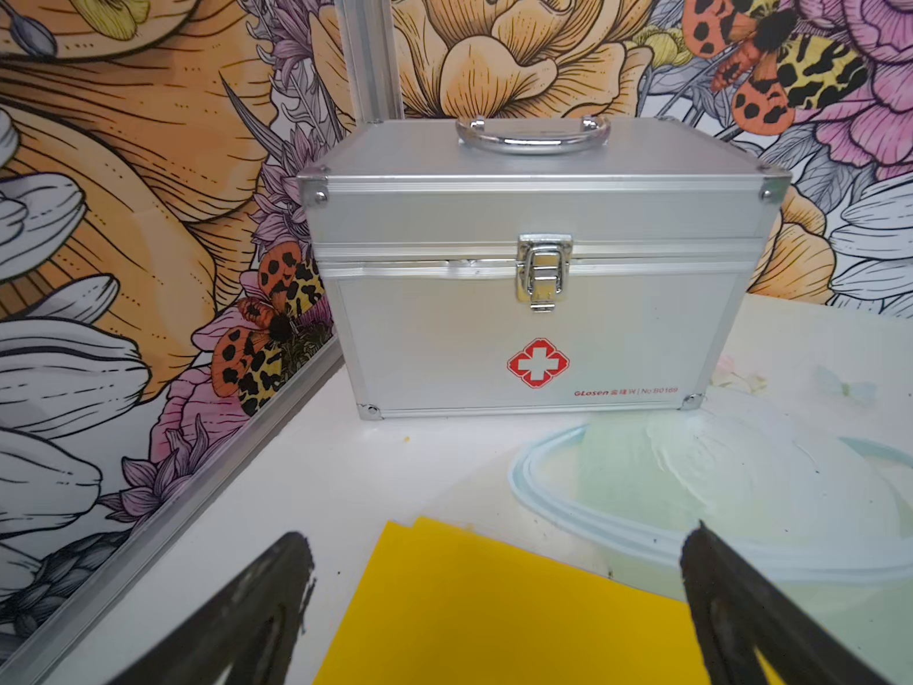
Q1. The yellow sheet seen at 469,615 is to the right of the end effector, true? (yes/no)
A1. no

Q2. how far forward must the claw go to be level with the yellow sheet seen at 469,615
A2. 4.6 centimeters

